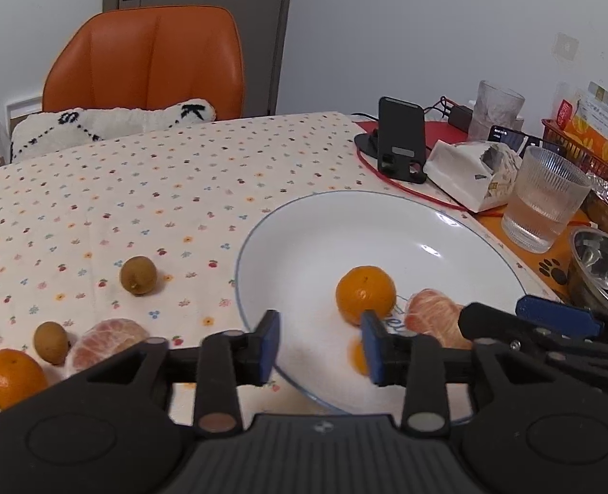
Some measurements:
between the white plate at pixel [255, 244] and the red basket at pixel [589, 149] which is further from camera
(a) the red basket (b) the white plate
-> a
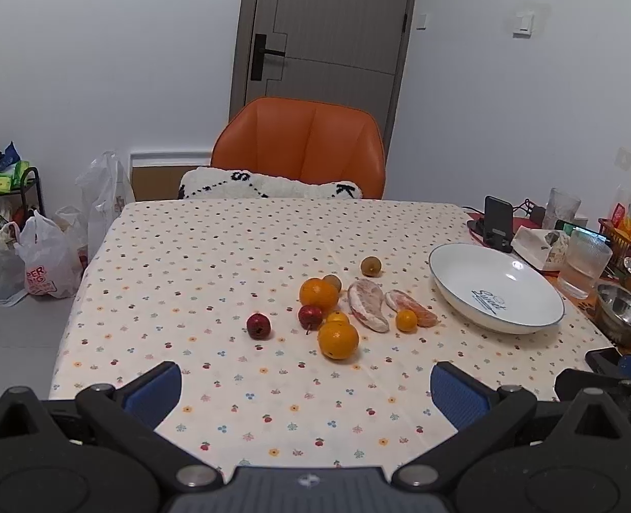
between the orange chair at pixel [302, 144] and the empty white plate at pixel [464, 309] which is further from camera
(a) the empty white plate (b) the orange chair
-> b
